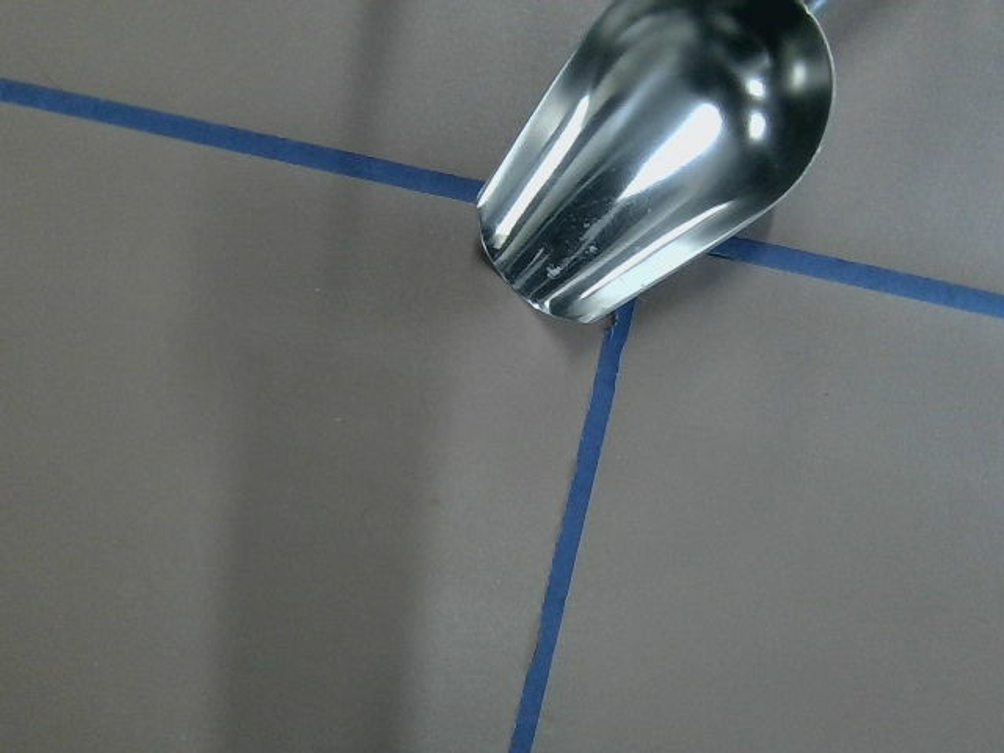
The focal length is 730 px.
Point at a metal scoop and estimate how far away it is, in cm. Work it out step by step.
Pixel: (684, 113)
Endpoints: (559, 77), (757, 217)
Span in the image = √((757 - 559)² + (217 - 77)²) = 242 px
True span ≈ 9.6 cm
Distance = focal length × true span / span in the image = 730 × 9.6 / 242 = 29.0 cm
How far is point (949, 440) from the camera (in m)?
0.32
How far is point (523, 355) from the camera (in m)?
0.33
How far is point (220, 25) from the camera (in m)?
0.32
